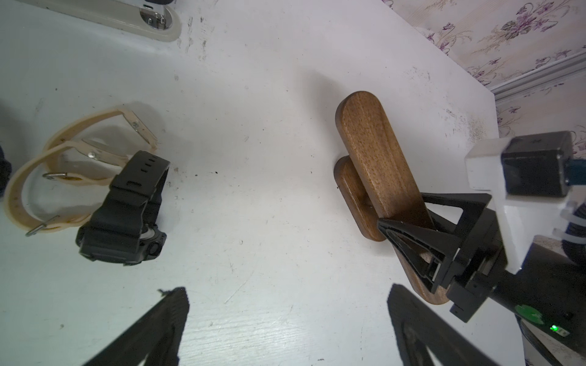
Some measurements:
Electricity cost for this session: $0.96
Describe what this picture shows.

A black robotic gripper is at a wooden object on a white surface, with a black watch and some beige straps lying on the left.

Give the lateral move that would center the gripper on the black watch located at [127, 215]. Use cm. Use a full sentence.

To be in line with the black watch located at [127, 215], the fingertips should slide 10.4 cm left.

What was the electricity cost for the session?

It was $0.96.

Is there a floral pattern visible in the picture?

Yes, there is a floral pattern in the upper right corner.

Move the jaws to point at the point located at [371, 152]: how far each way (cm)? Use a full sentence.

To point right at the point located at [371, 152], I need to shift 8.8 cm right and 1.4 cm up.

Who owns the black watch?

I can't tell from the photo who owns it.

